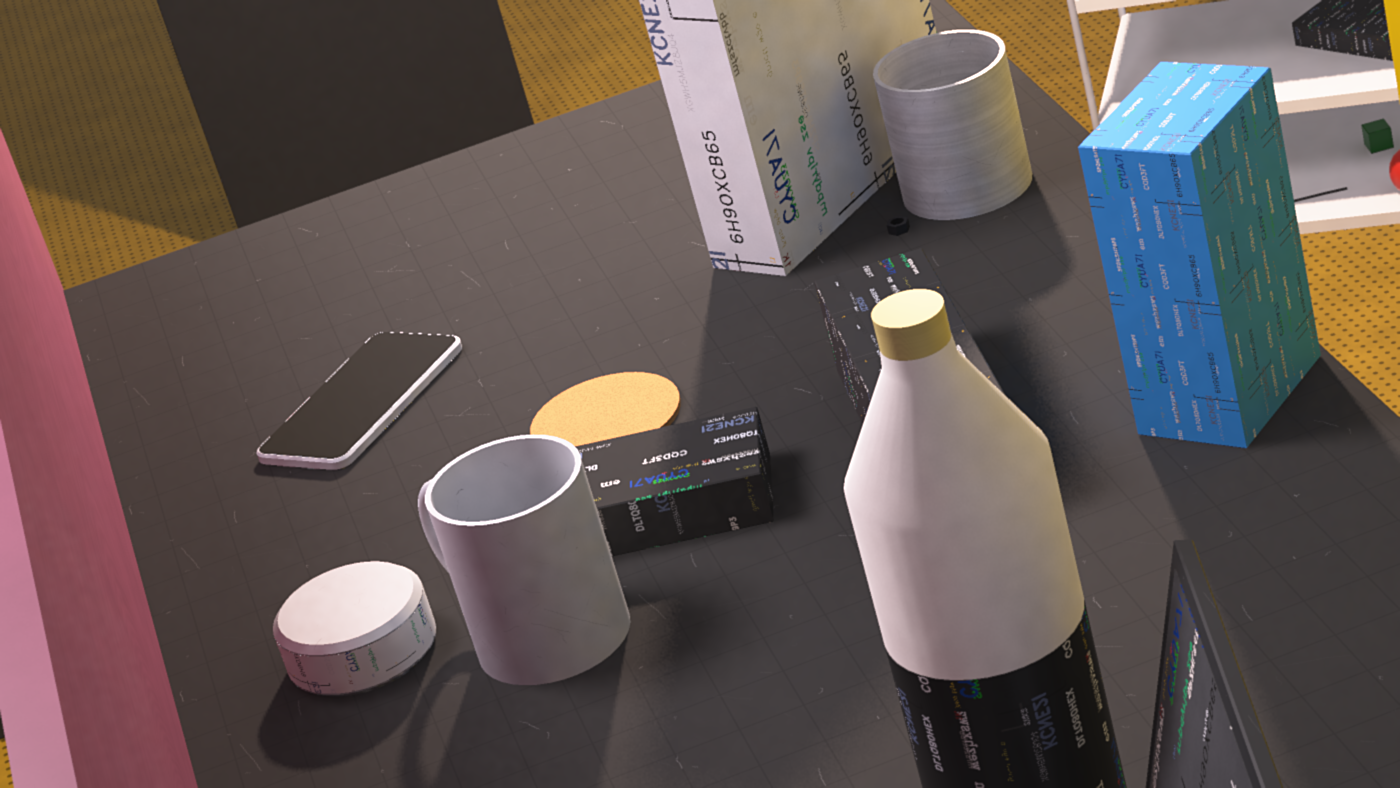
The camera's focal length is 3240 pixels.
Give me the range from the camera to the bottle at 973,571.
A. 3.9m B. 1.3m C. 0.8m D. 2.3m
-> B
Give me the range from the camera to the box at 1202,251.
A. 1.7m B. 1.0m
-> A
Give me the range from the camera to the phone at 359,401.
A. 1.4m B. 1.0m C. 2.0m
-> C
Give me the range from the camera to the can at 354,629.
A. 7.8m B. 1.7m C. 3.7m D. 16.5m
-> B
